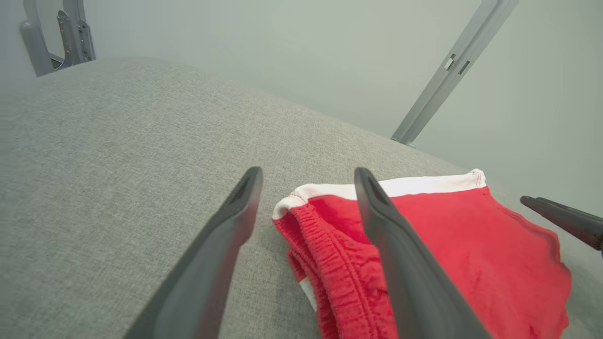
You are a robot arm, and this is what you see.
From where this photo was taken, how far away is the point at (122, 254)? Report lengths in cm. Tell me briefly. In this image, the depth of the point at (122, 254) is roughly 13.0 cm.
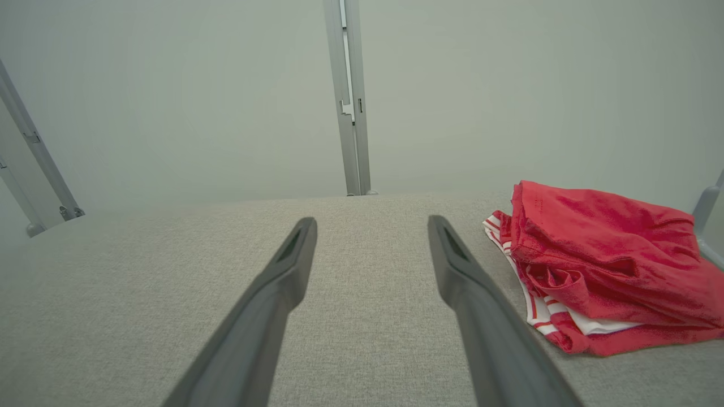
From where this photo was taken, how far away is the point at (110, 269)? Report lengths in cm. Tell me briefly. In this image, the depth of the point at (110, 269) is roughly 35.9 cm.
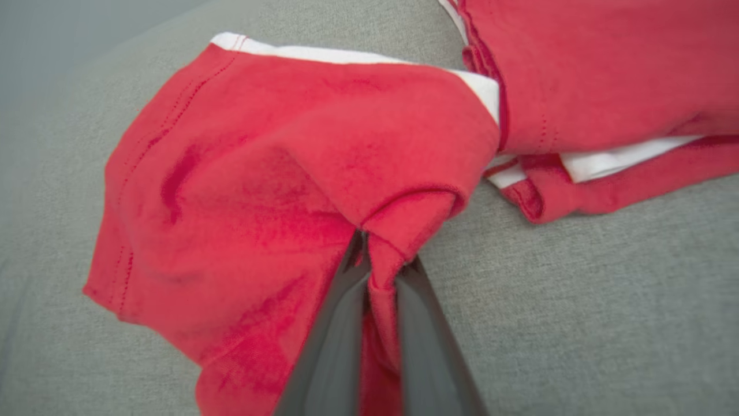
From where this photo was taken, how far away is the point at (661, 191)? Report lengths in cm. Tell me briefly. In this image, the depth of the point at (661, 191) is roughly 11.7 cm.
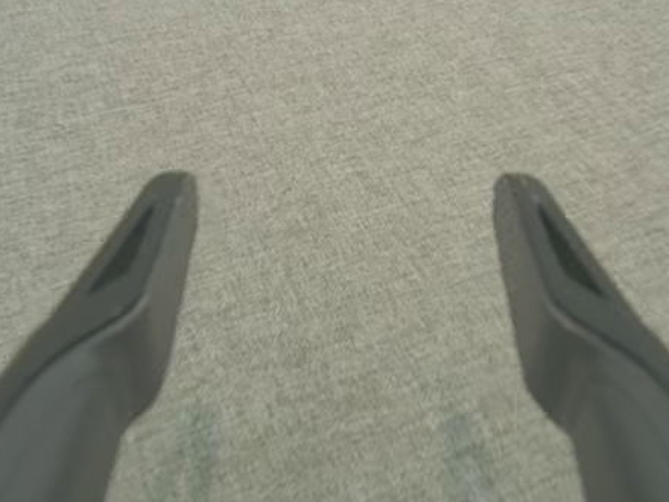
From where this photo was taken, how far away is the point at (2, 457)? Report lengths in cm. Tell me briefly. In this image, the depth of the point at (2, 457) is roughly 7.0 cm.
